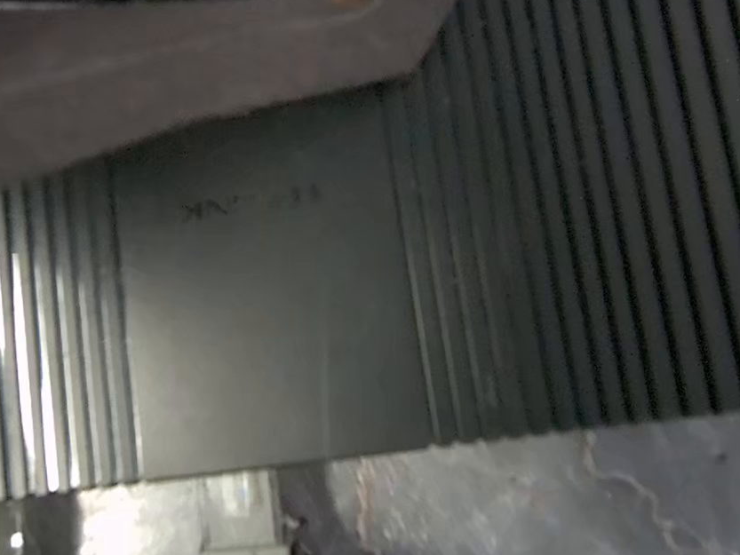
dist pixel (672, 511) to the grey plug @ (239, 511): 0.071 m
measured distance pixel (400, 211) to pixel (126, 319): 0.039 m
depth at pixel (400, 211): 0.081 m
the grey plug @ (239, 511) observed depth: 0.094 m
